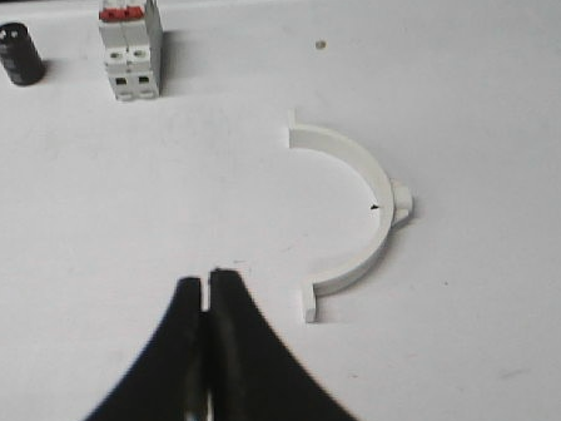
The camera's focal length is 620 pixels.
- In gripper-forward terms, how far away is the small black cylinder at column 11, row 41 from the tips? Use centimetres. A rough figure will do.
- Approx. 37 cm
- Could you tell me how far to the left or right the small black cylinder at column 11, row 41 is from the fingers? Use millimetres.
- Left 153 mm
